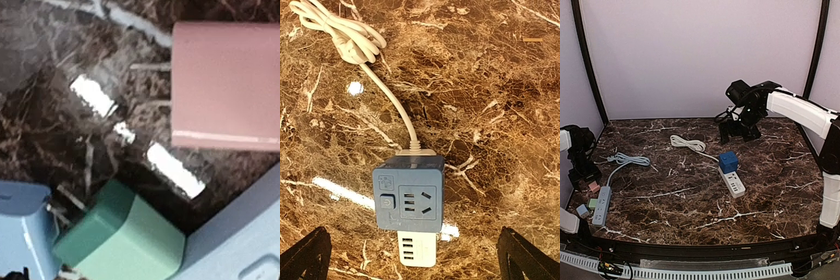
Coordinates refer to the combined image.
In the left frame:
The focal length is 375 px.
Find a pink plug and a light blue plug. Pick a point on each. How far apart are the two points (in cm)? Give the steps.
Pink plug: pixel (236, 86), depth ≈ 11.3 cm
Light blue plug: pixel (9, 230), depth ≈ 14.9 cm
Difference in the image plane ≈ 10.8 cm
Depth difference = 14.9 − 11.3 = 3.6 cm
Straight-line distance = √(difference in the image plane² + depth difference²) = √(10.8² + 3.6²) = 11.4 cm
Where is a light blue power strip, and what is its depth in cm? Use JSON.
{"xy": [230, 269], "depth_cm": 13.6}
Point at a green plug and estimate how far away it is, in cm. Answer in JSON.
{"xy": [121, 241], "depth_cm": 14.1}
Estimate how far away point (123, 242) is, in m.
0.141
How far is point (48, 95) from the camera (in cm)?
15.5
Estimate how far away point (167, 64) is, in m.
0.142
